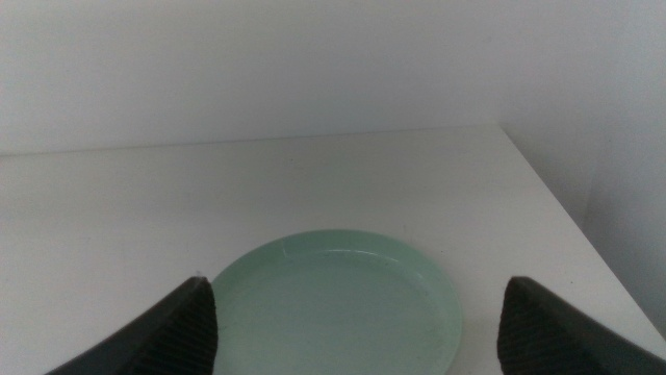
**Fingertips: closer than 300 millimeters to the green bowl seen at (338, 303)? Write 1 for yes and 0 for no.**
1

